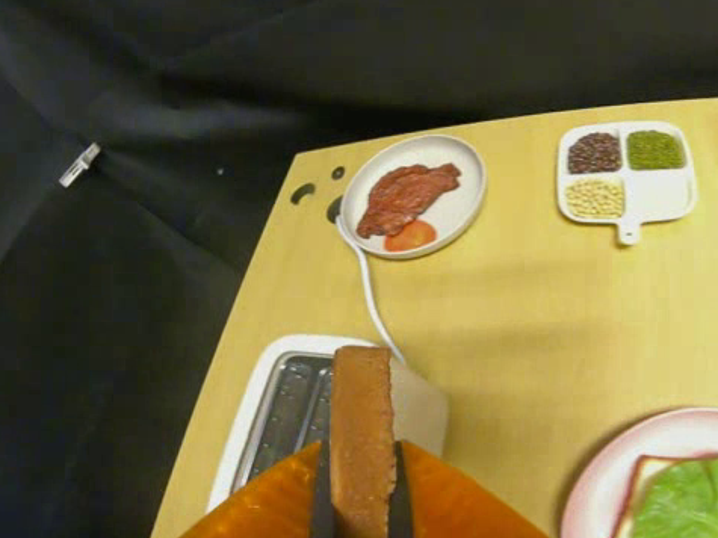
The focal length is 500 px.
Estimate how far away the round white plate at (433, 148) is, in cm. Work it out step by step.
Physical size: about 21.4 cm
Edge pixels: (343, 233), (483, 163)
Size in the image = sqrt((483 - 343)^2 + (233 - 163)^2) = 157 px
Distance = focal length * physical size / size in the image = 500 * 21.4 / 157 = 68.2 cm
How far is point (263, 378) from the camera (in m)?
0.368
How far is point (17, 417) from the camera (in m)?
0.663
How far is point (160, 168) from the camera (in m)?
0.918
